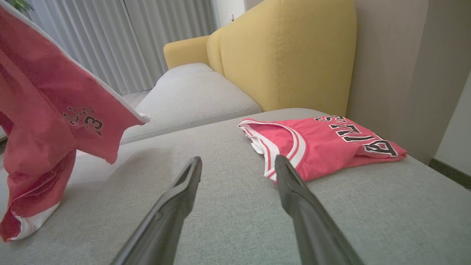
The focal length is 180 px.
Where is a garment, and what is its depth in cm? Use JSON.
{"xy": [326, 144], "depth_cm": 26.1}
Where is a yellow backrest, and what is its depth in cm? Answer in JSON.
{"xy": [287, 43], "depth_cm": 53.7}
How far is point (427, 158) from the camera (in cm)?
62.7
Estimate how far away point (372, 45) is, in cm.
54.1
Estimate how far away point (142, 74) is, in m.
3.234
